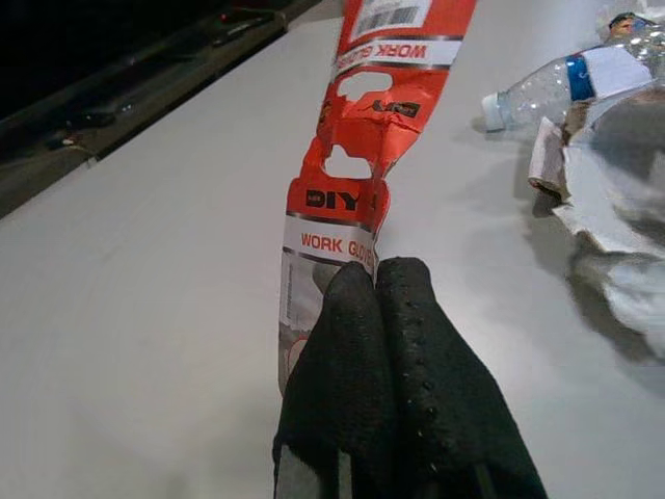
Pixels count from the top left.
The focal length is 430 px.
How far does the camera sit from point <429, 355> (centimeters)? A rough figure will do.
about 6 centimeters
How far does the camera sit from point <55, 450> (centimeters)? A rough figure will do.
about 21 centimeters
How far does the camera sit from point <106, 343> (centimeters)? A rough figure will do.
about 26 centimeters
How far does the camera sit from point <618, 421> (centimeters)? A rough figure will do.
about 17 centimeters
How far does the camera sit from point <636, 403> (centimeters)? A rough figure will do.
about 17 centimeters
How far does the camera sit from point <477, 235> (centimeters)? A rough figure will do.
about 26 centimeters
